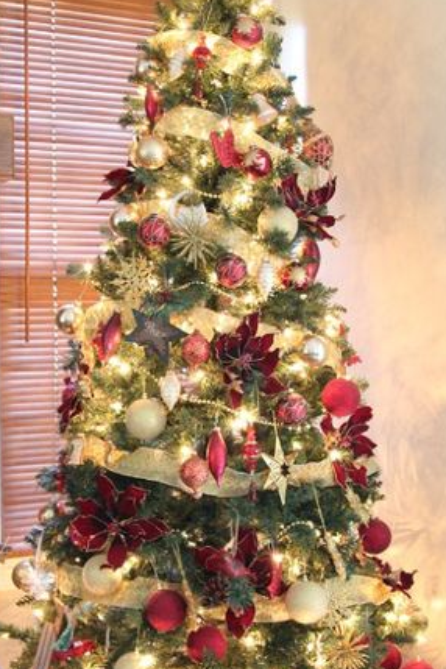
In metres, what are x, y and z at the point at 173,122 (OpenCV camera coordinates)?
(-0.10, -0.44, 2.16)

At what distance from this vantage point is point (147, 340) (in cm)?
206

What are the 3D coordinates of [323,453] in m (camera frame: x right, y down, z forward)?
(0.21, 0.24, 2.15)

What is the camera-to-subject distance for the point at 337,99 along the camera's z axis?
2.83 metres

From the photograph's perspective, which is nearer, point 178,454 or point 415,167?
point 178,454

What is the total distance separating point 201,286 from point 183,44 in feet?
1.77

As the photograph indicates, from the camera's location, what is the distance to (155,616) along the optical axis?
1.98 meters

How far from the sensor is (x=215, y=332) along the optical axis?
209cm

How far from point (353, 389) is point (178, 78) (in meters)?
0.75

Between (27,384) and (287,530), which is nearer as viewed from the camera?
(287,530)

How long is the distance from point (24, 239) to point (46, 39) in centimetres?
56

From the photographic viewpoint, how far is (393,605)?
2.41 m

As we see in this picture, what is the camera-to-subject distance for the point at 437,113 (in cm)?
250

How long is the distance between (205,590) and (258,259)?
0.67 meters

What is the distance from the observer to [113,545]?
6.64ft

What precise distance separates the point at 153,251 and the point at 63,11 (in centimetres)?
110

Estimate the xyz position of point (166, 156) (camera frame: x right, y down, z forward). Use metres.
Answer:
(-0.12, -0.37, 2.18)

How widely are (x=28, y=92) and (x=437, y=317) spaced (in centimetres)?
127

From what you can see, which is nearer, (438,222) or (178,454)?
(178,454)

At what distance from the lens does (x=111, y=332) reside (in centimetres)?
212

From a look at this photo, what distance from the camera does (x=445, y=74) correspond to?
247 centimetres
